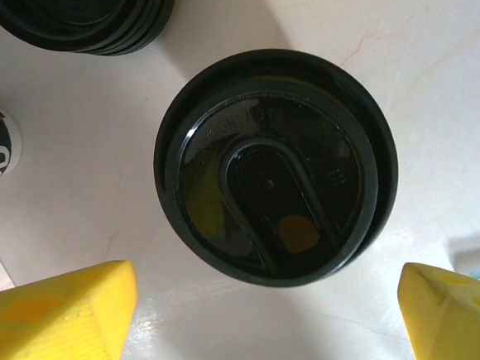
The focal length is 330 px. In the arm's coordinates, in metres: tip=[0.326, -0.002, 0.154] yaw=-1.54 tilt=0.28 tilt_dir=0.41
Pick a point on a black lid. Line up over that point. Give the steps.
Black lid: at (275, 153)
Where the gripper would land: (275, 238)
Offset right in the image ≈ 0.000 m
Offset up in the image ≈ 0.033 m
Image right, in the arm's axes = (cos(yaw), sin(yaw)) = (cos(-1.54), sin(-1.54)) = (0.031, -1.000)
Image up, in the arm's axes = (-sin(yaw), cos(yaw)) = (1.000, 0.031)
Move = offset right × image right + offset up × image up = 0.000 × (0.031, -1.000) + 0.033 × (1.000, 0.031) = (0.033, 0.001) m
Target = tip + move = (0.326, -0.002) + (0.033, 0.001) = (0.359, -0.001) m
Distance to move = √(0.033² + 0.001²) = 0.033 m
Lined up before moving (within 0.02 m)? 0.033 ≥ 0.02, so no
